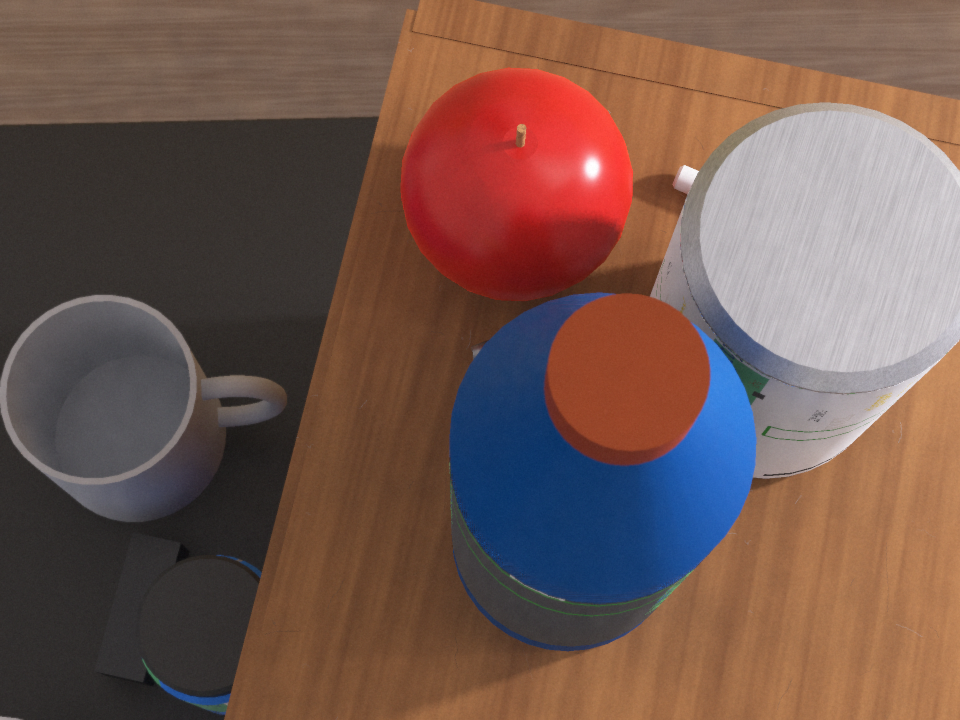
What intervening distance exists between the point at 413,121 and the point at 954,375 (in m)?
0.18

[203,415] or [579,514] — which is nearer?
[579,514]

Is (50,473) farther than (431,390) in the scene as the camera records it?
Yes

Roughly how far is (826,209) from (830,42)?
27.57 inches

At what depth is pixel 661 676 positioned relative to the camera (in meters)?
0.47

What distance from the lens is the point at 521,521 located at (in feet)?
1.11

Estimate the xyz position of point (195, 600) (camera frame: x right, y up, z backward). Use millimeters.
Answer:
(-123, -104, -708)

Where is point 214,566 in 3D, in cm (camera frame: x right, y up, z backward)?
(-11.6, -9.0, -71.2)

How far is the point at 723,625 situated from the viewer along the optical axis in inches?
18.67

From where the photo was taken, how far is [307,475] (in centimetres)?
48.4

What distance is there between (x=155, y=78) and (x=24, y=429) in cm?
37.9

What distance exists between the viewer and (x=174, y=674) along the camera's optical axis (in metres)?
0.70

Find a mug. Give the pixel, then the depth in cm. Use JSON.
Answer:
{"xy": [122, 407], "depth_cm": 84.0}

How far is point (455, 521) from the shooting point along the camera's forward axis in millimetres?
403

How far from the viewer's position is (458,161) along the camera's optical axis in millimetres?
449

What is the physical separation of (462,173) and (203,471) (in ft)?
1.31

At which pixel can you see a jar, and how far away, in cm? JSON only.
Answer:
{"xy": [197, 627], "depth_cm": 70.5}

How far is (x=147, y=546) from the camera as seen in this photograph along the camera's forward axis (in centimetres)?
79.8
